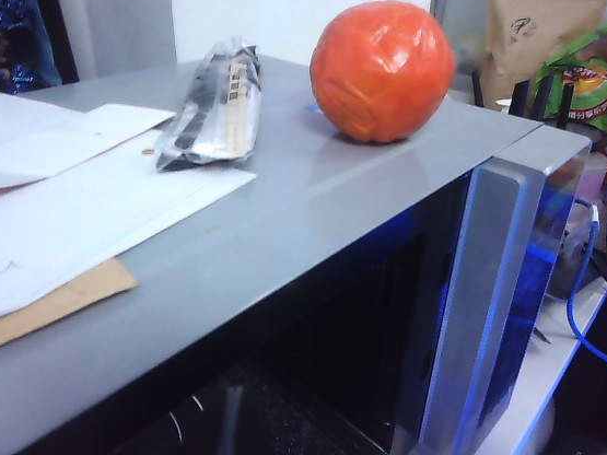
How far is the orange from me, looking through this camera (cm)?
24.1 centimetres

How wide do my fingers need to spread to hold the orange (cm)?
7.3 centimetres

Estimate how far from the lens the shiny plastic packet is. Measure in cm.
30.1 centimetres

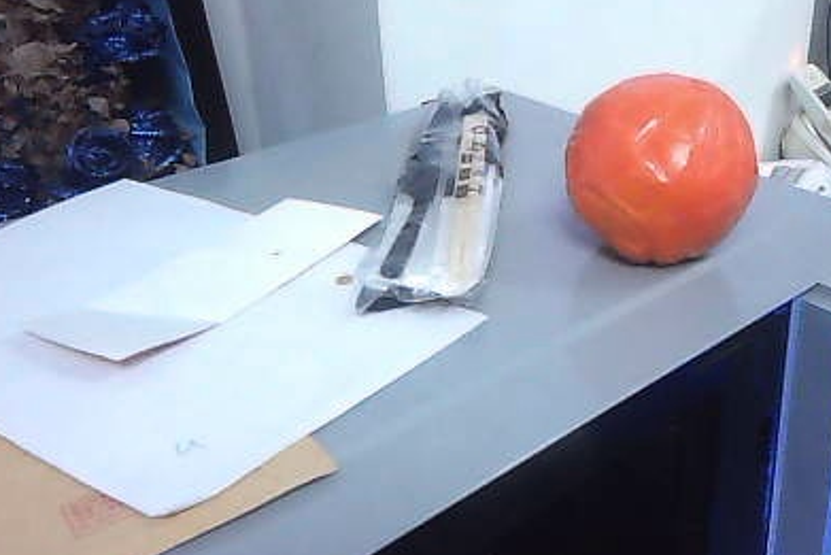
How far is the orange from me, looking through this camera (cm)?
35.2 centimetres

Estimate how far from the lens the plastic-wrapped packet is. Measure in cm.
42.9 centimetres

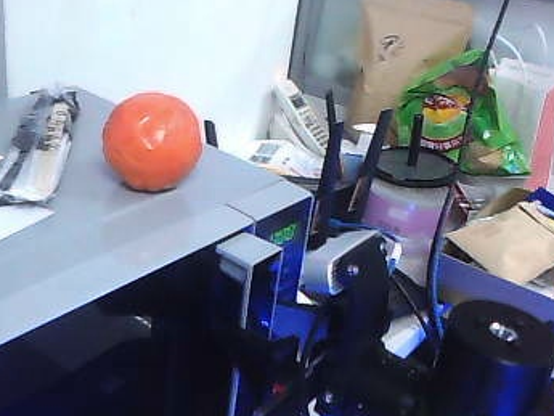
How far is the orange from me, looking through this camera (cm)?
52.7 centimetres

